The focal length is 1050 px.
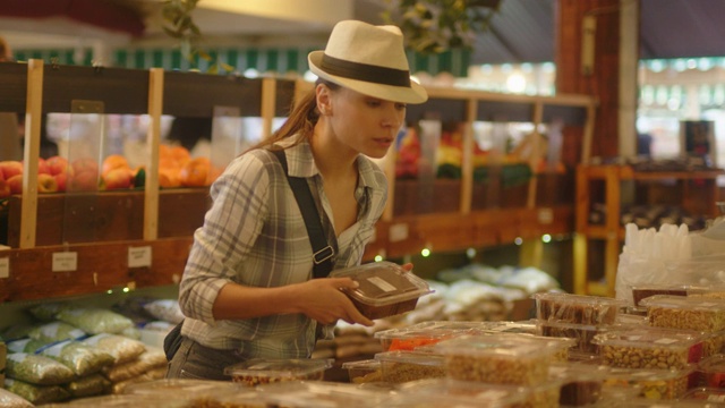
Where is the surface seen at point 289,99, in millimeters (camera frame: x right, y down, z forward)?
(-343, -492, 4945)

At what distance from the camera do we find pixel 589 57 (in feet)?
26.1

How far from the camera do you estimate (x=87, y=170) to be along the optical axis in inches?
160

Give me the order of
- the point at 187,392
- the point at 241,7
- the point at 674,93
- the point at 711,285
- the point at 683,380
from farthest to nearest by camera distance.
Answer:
the point at 674,93 > the point at 241,7 > the point at 711,285 > the point at 683,380 > the point at 187,392

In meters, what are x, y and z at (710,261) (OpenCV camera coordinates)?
(1.16, 0.19, 3.49)

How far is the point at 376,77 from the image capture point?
2.58 m

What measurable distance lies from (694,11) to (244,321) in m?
8.32

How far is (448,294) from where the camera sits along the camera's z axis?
6.30 meters

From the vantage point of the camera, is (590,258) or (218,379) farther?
(590,258)

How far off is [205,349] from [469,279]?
14.2 feet

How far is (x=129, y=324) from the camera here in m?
4.39

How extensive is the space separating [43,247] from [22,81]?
617mm

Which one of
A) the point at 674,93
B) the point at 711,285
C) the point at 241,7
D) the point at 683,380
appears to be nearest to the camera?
the point at 683,380

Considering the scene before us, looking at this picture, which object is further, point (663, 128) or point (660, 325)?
point (663, 128)

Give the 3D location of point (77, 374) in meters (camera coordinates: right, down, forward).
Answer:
(-1.06, 0.63, 3.92)

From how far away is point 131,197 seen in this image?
4258 millimetres

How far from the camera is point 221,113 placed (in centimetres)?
463

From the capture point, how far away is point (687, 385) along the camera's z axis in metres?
2.49

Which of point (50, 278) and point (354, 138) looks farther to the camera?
point (50, 278)

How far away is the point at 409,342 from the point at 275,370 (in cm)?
60

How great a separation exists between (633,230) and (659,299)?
784mm

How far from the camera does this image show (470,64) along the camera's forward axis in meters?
11.4

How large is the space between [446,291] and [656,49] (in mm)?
5211
